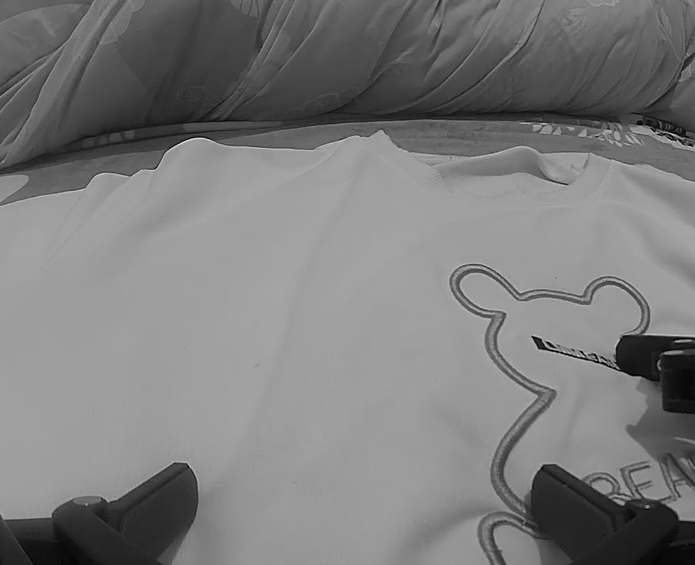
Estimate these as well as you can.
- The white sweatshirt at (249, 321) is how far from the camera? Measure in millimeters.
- approximately 201 millimetres
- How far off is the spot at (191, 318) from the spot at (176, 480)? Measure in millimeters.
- approximately 90 millimetres
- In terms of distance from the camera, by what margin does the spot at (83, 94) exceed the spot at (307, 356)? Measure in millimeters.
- approximately 211 millimetres
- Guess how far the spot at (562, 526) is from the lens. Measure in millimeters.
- approximately 109 millimetres
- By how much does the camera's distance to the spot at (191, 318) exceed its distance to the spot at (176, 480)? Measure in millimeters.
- approximately 81 millimetres
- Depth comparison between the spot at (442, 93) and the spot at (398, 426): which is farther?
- the spot at (442, 93)
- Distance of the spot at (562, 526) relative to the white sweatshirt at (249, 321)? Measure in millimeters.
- approximately 138 millimetres
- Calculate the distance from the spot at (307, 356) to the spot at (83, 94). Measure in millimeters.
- approximately 364 millimetres
